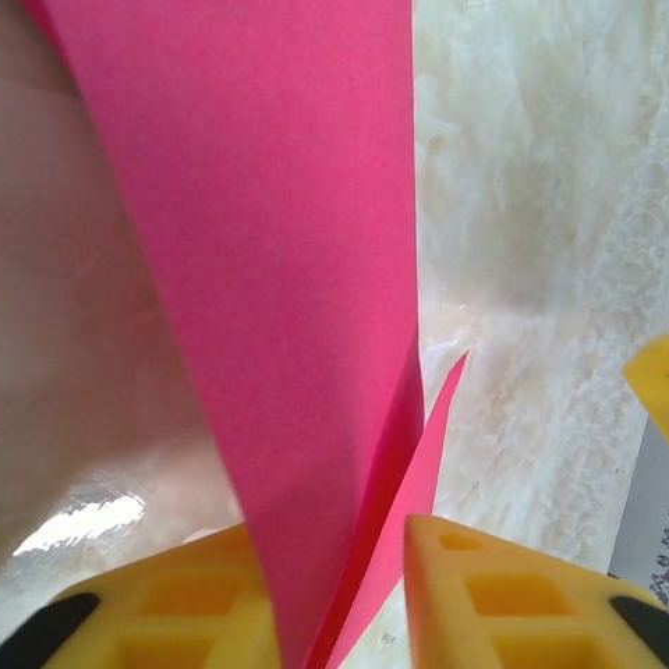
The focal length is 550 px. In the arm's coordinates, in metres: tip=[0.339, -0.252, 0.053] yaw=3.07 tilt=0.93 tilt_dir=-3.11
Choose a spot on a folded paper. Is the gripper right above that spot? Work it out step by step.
Folded paper: at (264, 279)
Going straight down, the gripper lands at: (340, 531)
Error right in the image ≈ 0.005 m (measured parallel to the ground, though from here the point appears left of the landing spot)
Error up in the image ≈ 0.040 m
Image right, in the arm's axes = (cos(yaw), sin(yaw)) = (cos(3.07), sin(3.07)) = (-0.997, 0.072)
Image up, in the arm's axes = (-sin(yaw), cos(yaw)) = (-0.072, -0.997)
Move = error right · image right + error up · image up = 0.005 · (-0.997, 0.072) + 0.040 · (-0.072, -0.997) = (-0.008, -0.040) m
New position = tip + move = (0.339, -0.252) + (-0.008, -0.040) = (0.331, -0.292) m
Length of the move = √((-0.008)² + (-0.040)²) = 0.041 m
Lined up (within 0.02 m)? 0.041 ≥ 0.02, so no
